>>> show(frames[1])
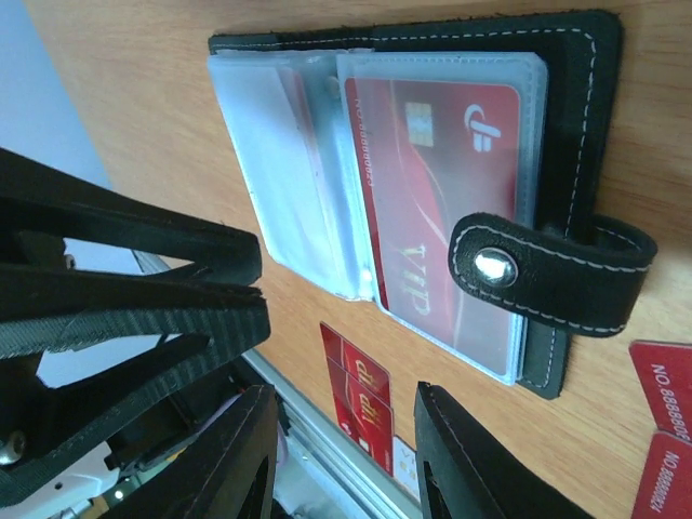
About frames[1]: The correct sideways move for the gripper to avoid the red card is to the left.
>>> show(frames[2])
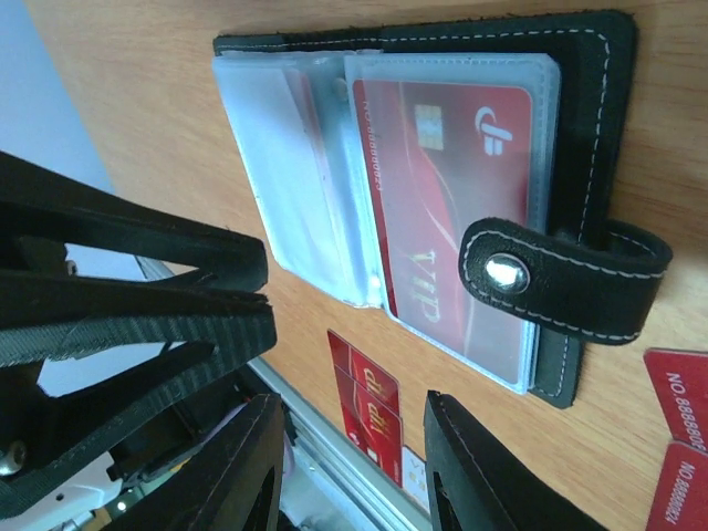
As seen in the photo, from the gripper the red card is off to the right.
